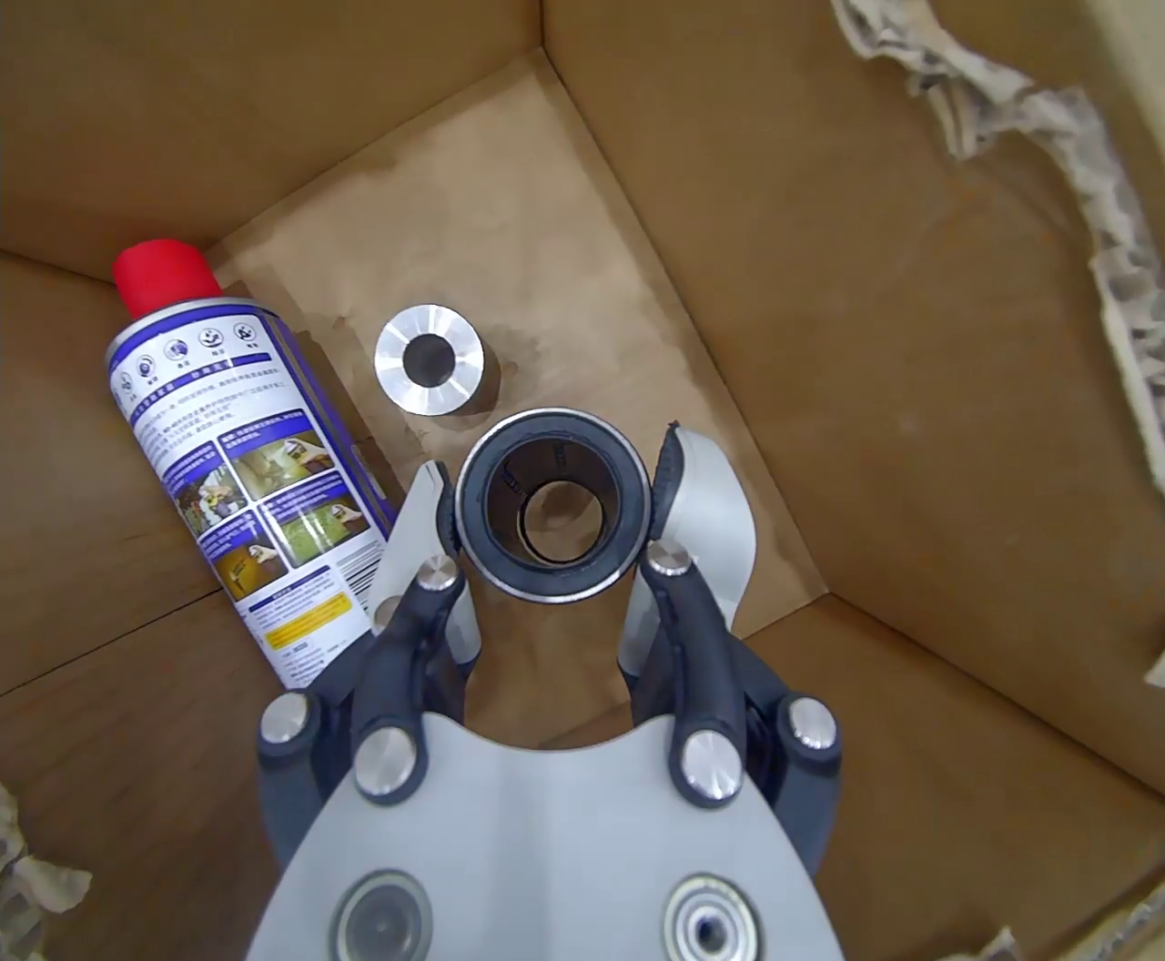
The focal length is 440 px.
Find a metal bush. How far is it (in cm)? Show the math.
Location: (429, 359)
Endpoints: (434, 415), (440, 305)
Span in pixels = sqrt((440 - 434)^2 + (415 - 305)^2) = 110 px
Real span ≈ 3.8 cm
Depth = focal length * real span / span in pixels = 440 * 3.8 / 110 = 15.2 cm
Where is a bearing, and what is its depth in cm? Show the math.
Location: (501, 483)
Endpoints: (456, 505), (651, 505)
Span in pixels = 651 - 456 = 195 px
Real span ≈ 4.9 cm
Depth = focal length * real span / span in pixels = 440 * 4.9 / 195 = 11.1 cm
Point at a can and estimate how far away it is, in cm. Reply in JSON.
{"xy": [246, 483], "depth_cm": 13.9}
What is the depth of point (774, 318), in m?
0.140
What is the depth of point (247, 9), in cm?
11.2
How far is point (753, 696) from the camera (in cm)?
7.1
